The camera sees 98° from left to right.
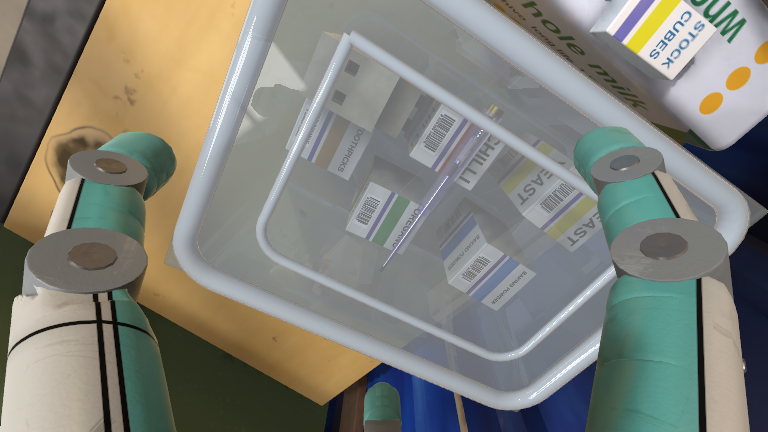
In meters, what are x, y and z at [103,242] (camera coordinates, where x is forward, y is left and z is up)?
(0.067, 0.056, -0.005)

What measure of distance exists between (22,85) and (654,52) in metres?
0.45

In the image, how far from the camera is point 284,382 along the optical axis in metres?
0.45

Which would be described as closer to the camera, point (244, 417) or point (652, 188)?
point (652, 188)

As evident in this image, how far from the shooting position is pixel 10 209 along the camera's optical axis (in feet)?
1.10

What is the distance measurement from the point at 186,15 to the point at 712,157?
55.3cm

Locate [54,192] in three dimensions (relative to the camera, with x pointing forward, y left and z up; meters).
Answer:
(0.324, 0.319, 0.023)

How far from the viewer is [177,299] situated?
0.38 m

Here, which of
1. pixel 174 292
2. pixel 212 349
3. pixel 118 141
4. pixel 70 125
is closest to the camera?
pixel 118 141

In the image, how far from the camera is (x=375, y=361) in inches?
16.68

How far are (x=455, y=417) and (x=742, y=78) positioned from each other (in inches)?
16.75

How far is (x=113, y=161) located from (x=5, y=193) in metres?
0.38

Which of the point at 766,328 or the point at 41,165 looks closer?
the point at 766,328

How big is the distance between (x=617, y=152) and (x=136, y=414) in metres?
0.12

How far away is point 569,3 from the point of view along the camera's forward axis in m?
0.17

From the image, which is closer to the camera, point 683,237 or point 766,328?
point 683,237

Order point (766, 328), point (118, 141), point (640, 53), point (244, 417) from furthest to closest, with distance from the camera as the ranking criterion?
1. point (244, 417)
2. point (766, 328)
3. point (640, 53)
4. point (118, 141)

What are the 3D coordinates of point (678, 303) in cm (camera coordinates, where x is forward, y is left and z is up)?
(5.5, -4.9, -1.4)

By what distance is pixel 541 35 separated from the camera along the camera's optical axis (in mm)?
225

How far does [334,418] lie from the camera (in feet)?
2.05

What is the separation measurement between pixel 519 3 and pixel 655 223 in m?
0.18

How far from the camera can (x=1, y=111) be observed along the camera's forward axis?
289 millimetres

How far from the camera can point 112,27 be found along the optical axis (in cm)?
25.8
